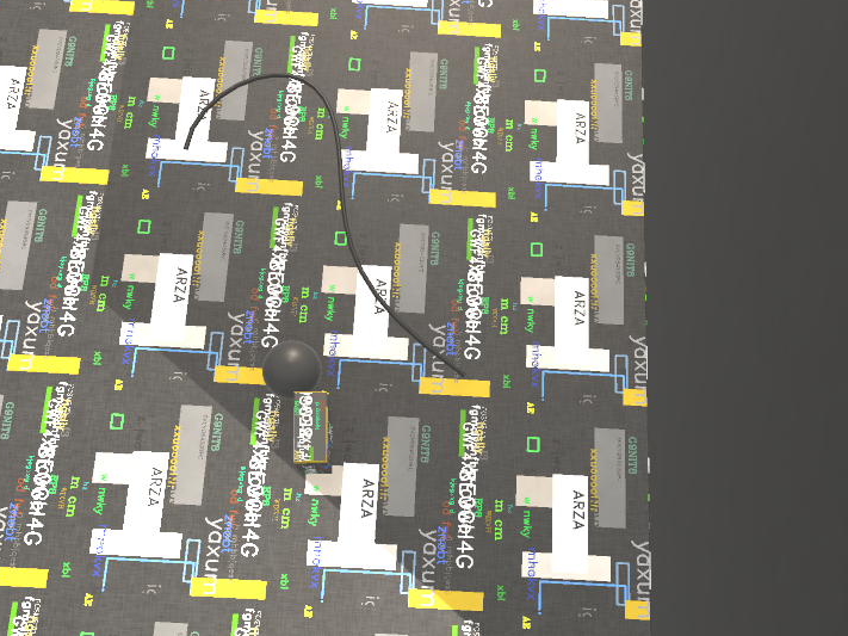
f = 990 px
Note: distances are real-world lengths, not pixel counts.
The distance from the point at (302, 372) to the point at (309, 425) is 6.4 cm.
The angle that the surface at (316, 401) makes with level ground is 0°.
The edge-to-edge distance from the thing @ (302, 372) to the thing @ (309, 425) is 0.6 cm.
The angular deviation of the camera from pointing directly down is 16°.
